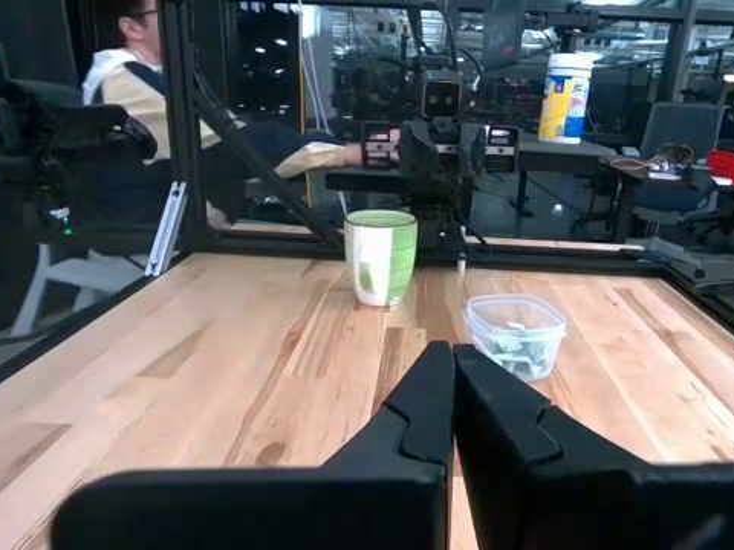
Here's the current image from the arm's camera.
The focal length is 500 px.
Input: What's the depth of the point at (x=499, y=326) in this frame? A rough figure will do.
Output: Estimated at 48 centimetres.
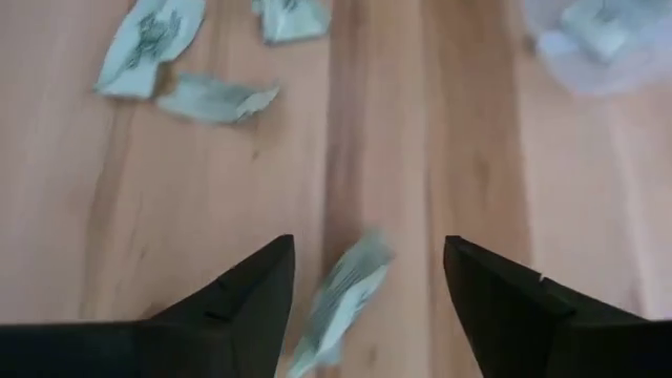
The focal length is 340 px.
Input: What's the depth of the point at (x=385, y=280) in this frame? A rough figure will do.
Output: Estimated at 14 centimetres.
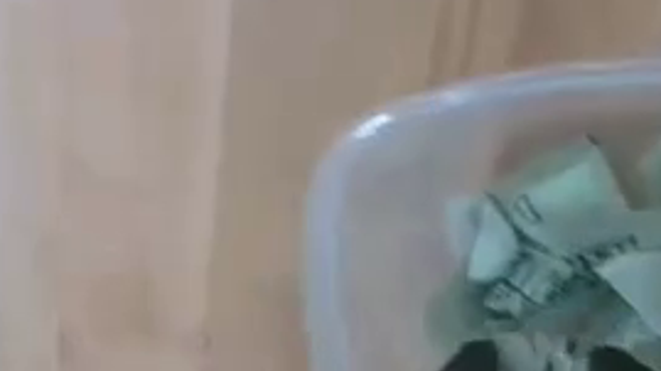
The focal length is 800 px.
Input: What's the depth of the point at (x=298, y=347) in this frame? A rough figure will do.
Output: Estimated at 20 centimetres.
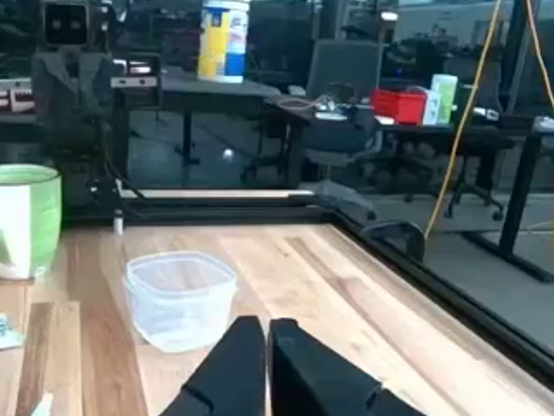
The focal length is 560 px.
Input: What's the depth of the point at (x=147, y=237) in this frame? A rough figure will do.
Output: Estimated at 71 centimetres.
